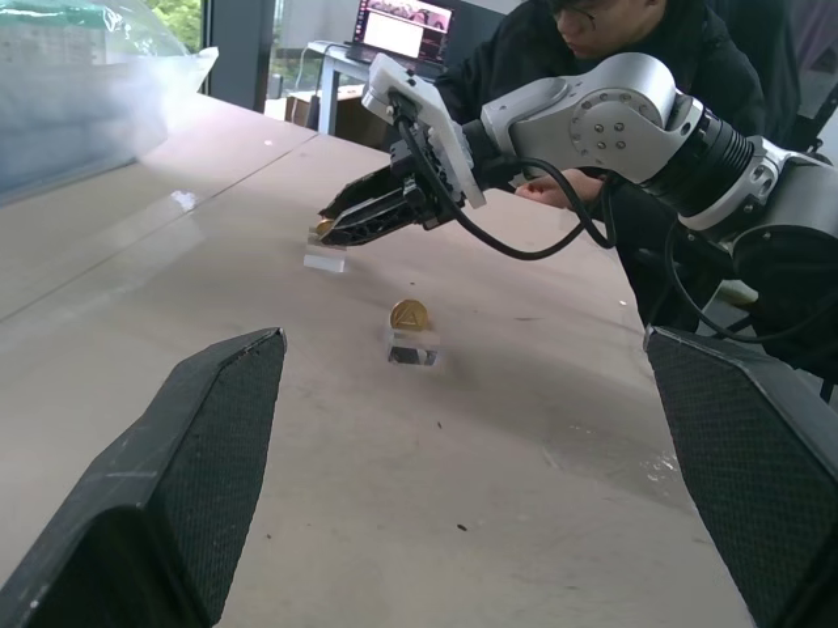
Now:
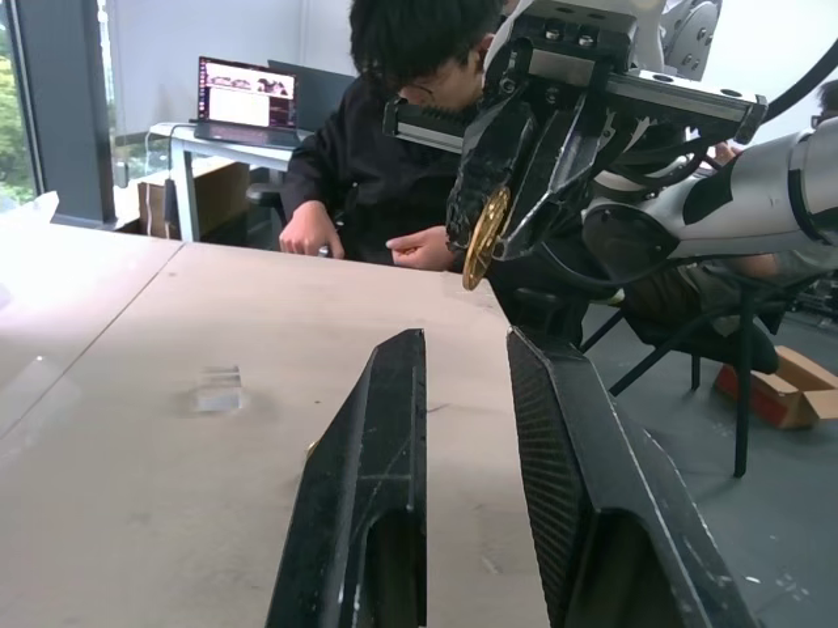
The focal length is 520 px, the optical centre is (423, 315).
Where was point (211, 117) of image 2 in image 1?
[365, 41]
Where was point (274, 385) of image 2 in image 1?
[375, 259]
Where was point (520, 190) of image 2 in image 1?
moved
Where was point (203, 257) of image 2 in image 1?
[334, 147]
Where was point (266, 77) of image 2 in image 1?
[425, 8]
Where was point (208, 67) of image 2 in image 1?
out of view
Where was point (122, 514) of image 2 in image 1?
[220, 321]
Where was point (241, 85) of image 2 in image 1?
[399, 13]
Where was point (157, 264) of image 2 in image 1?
[292, 145]
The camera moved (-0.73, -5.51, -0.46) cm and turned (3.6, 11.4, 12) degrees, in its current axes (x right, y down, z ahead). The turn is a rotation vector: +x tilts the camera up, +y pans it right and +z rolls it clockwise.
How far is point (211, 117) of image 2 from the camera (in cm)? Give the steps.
Match in image 1: (365, 41)
Lens distortion: small
Without the rotation = (365, 41) rotated by (-3.6, -11.4, -12) degrees = (206, 97)
Parallax in y = 97 - 117 = -20 px
Pixels from centre = 97 - 315 = -218 px
Depth = (focal length * move down - pixels from centre * move ahead) / parallax = (520 * (-5.51) - (-218) * (-0.46)) / (-20) = (-2865.2 - 100.28) / (-20) = -2965.48 / (-20) = 148.3 cm
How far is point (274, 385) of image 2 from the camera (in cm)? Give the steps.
Match in image 1: (375, 259)
Lens distortion: small
Without the rotation = (375, 259) rotated by (-3.6, -11.4, -12) degrees = (261, 313)
Parallax in y = 313 - 385 = -72 px
Pixels from centre = 313 - 315 = -2 px
Depth = (focal length * move down - pixels from centre * move ahead) / parallax = (520 * (-5.51) - (-2) * (-0.46)) / (-72) = (-2865.2 - 0.92) / (-72) = -2866.12 / (-72) = 39.8 cm
